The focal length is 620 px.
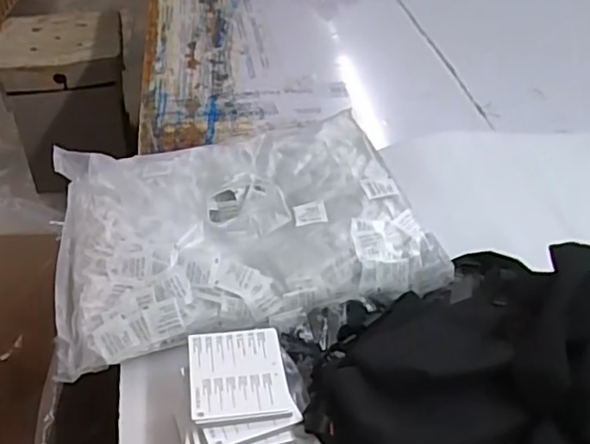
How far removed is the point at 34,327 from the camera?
3.622 feet

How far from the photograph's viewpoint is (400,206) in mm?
810

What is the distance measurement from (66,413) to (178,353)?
320 millimetres

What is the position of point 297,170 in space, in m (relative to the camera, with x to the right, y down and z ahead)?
(0.002, -0.072, 0.885)

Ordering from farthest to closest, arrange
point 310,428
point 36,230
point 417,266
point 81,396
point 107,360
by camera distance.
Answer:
point 36,230 > point 81,396 > point 417,266 > point 107,360 > point 310,428

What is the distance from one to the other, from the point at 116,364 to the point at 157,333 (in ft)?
0.19

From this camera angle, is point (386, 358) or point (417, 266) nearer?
point (386, 358)

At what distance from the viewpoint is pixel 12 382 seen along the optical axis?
3.645 ft

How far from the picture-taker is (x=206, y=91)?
4.125ft

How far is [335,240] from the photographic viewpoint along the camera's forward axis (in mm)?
752

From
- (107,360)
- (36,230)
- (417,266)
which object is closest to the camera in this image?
(107,360)

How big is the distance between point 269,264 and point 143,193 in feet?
0.67

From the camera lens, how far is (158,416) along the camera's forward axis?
637 mm

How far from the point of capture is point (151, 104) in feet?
3.87

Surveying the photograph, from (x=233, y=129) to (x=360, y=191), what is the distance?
0.38 meters

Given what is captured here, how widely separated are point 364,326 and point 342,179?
251 millimetres

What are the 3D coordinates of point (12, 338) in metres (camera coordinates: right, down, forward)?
(-0.522, 0.215, 1.100)

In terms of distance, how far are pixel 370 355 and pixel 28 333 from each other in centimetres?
75.7

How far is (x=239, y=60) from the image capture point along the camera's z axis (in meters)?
1.38

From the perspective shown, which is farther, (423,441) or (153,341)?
(153,341)

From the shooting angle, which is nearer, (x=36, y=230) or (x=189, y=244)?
(x=189, y=244)

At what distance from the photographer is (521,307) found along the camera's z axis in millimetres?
689

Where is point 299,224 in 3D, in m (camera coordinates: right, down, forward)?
(0.005, 0.003, 0.784)
